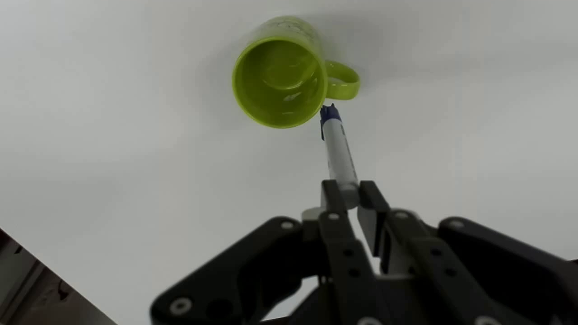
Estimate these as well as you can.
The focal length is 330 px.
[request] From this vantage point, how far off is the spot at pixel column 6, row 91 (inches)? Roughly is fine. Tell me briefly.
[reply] Estimated at 16in.
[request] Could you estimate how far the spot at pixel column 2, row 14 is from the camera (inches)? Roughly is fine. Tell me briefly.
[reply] Looks like 14in.
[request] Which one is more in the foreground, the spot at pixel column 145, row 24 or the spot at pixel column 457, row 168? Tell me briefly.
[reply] Looks like the spot at pixel column 145, row 24.
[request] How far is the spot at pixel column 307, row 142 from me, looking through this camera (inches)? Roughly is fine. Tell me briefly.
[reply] Estimated at 18in.
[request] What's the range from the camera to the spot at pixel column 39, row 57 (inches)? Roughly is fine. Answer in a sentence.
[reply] I'd say 15in.
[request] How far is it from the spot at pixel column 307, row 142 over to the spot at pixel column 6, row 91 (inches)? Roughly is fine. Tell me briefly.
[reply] Looks like 15in.
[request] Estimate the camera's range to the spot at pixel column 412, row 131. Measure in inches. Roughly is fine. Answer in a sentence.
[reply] It's roughly 17in from the lens.
